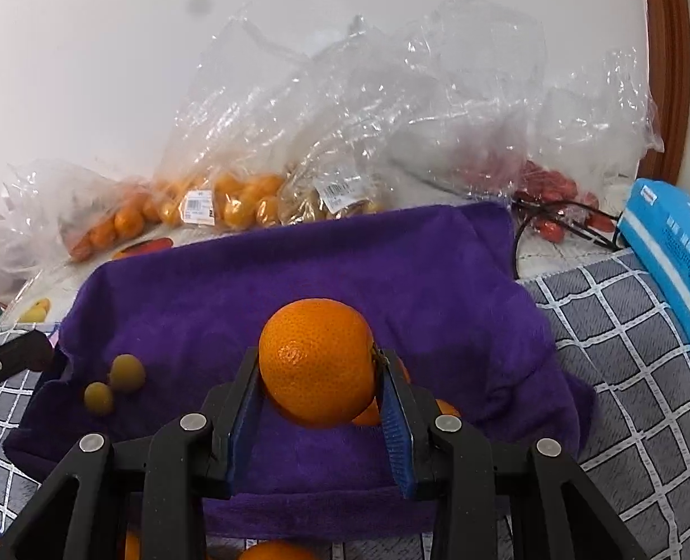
> Given the spot at pixel x=491, y=446 and the spot at pixel x=187, y=331, return the one farther from the camera. Return JSON.
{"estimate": "spot at pixel x=187, y=331"}
> dist the spot at pixel x=491, y=446 to the spot at pixel x=113, y=388? Give it in millimeters. No need to be exact. Return JSON.
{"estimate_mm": 226}
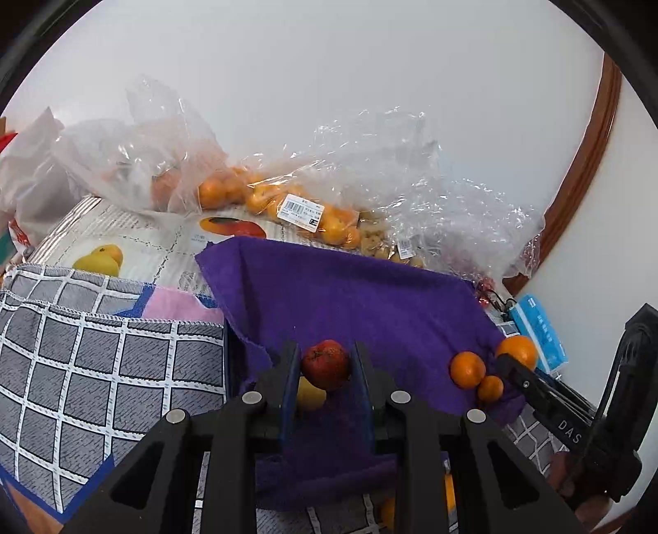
> Given the yellow fruit at x=309, y=393 and the purple towel at x=370, y=304, return the one farther from the camera. Return JSON.
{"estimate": "purple towel"}
> dist the yellow fruit at x=309, y=393 to the small dark red fruit at x=326, y=364? Give it in millimeters. No need to be exact. Return JSON.
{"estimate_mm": 57}
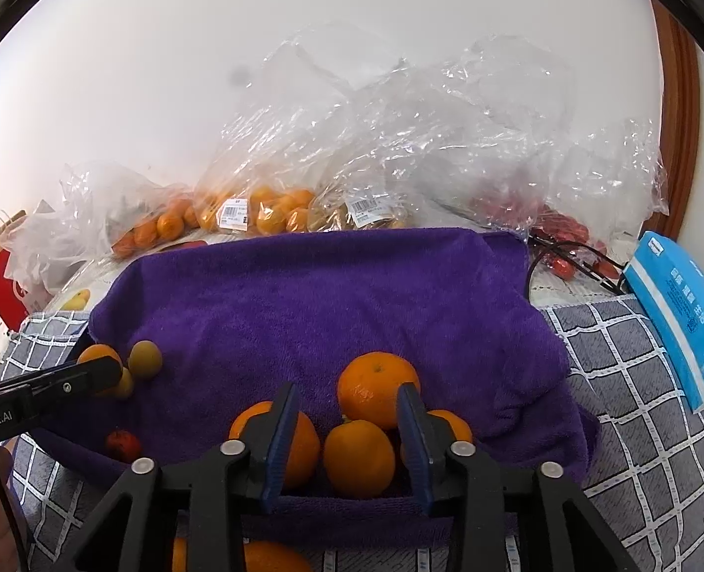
> Given the orange at x=359, y=459 and the towel at x=322, y=298, return the one farther from the camera. Return JSON.
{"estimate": "towel"}
> dist the small red fruit at x=122, y=444 to the towel at x=322, y=298? Give it in millimeters. No need to be exact. Return JSON.
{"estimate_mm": 174}
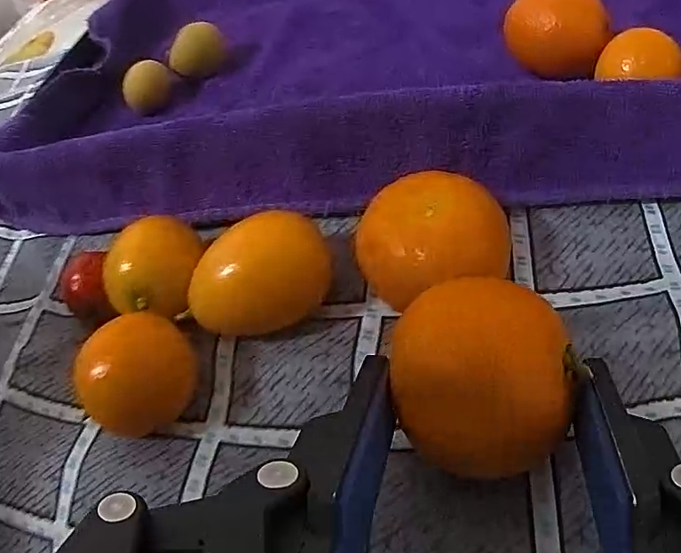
> Given the small red fruit at x=85, y=279 and the spot at pixel x=474, y=527, return the one farther from the camera. Return JSON.
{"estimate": "small red fruit at x=85, y=279"}
> dist the purple towel at x=403, y=19 to the small red fruit at x=85, y=279? Give it in millimeters. No need to be exact. Return JSON.
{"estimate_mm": 177}
